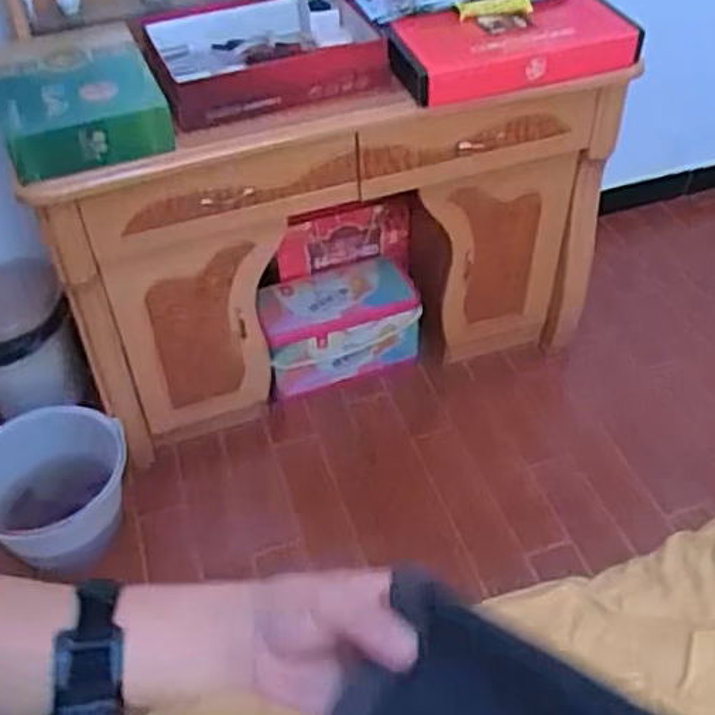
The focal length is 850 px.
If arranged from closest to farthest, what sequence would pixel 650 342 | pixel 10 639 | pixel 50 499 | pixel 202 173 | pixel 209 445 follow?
pixel 10 639 < pixel 202 173 < pixel 50 499 < pixel 209 445 < pixel 650 342

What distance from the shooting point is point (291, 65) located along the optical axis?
1.357m

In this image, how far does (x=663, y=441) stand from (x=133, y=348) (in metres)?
1.206

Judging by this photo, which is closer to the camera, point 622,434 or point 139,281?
point 139,281

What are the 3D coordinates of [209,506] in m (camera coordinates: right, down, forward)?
(-0.314, 0.315, 1.833)

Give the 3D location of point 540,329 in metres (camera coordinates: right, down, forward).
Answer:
(0.399, -0.061, 1.844)

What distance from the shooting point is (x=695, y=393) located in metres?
2.032

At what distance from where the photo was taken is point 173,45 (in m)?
1.452

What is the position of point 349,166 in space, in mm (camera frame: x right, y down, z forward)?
(-13, -322, 1405)

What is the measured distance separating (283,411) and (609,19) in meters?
1.008

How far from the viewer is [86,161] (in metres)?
1.248

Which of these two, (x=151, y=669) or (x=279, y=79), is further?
(x=279, y=79)

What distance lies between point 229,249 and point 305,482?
0.578 metres

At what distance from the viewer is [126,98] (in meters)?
1.242

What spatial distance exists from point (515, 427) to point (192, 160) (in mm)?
932

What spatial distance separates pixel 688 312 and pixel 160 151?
4.826ft

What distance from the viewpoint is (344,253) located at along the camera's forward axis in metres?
1.846

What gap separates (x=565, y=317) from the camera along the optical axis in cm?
181.6

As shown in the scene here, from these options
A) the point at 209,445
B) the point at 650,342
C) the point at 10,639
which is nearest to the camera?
the point at 10,639

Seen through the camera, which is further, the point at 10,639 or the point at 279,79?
the point at 279,79

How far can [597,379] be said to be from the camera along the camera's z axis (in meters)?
2.137

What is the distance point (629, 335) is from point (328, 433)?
86.6 cm

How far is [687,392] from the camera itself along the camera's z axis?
204.2 centimetres
